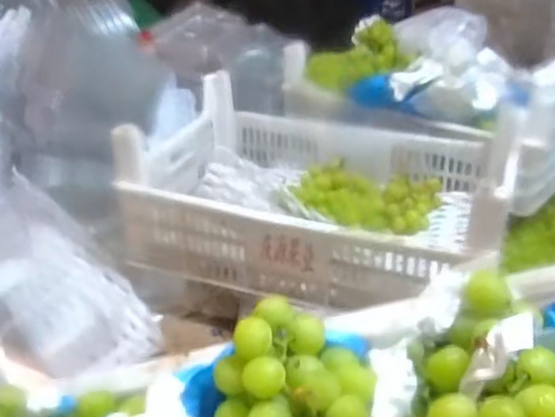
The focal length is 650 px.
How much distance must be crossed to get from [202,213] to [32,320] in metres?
0.325

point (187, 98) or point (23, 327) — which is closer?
point (23, 327)

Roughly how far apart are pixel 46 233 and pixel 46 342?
218 millimetres

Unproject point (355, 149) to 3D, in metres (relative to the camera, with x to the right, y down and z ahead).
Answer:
(0.145, -0.108, 1.220)

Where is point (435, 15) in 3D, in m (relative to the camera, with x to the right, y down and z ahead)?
(0.342, -0.418, 1.446)

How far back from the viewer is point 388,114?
3.975ft

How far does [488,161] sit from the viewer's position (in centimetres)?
114.1

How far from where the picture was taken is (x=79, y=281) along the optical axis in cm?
106.9

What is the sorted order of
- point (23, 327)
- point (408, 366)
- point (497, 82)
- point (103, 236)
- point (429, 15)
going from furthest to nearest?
point (429, 15)
point (497, 82)
point (103, 236)
point (23, 327)
point (408, 366)

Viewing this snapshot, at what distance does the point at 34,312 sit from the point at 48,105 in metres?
0.388

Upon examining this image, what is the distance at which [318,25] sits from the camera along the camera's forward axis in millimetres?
2568

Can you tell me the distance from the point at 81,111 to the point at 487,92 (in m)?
0.777

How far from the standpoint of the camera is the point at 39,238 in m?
1.117

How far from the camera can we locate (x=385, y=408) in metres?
0.391

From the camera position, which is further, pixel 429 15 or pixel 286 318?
pixel 429 15

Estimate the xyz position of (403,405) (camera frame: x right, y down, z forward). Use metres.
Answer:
(0.076, 0.119, 0.390)

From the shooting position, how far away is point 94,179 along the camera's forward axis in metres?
1.209

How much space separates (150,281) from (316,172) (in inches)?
13.64

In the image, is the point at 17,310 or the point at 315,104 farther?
the point at 315,104

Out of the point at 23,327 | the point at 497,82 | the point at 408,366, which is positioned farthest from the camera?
the point at 497,82

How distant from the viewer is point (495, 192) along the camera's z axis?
0.815 metres

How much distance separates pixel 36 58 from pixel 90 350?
2.011ft

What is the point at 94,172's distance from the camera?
3.961 ft
